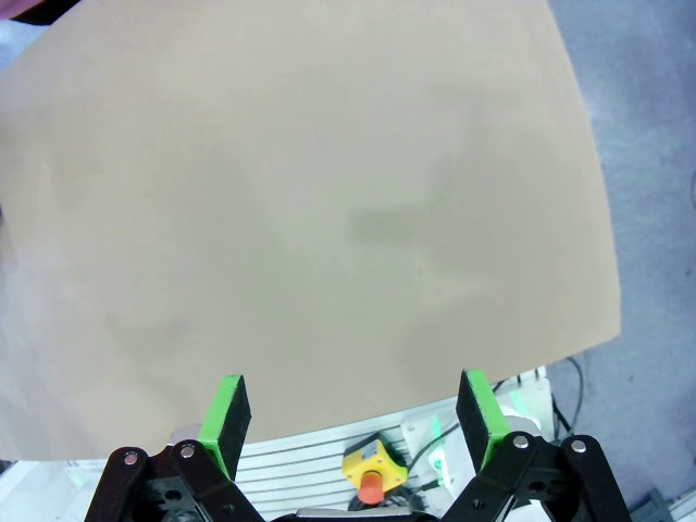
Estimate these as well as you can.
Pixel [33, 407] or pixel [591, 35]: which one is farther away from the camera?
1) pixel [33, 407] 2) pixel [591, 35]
2)

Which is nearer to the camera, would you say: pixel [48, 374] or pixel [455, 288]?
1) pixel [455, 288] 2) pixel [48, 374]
1)

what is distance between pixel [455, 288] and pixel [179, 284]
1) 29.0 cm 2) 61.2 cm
1)

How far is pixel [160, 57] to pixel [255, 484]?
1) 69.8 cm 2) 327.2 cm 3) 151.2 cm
1)

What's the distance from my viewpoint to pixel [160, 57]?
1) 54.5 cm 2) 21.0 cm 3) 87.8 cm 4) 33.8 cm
4)

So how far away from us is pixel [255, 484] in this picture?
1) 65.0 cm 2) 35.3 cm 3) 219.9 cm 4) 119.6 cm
1)

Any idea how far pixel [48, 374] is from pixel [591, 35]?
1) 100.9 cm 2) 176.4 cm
2)

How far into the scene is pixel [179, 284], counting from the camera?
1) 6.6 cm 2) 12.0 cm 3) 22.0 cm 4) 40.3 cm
4)

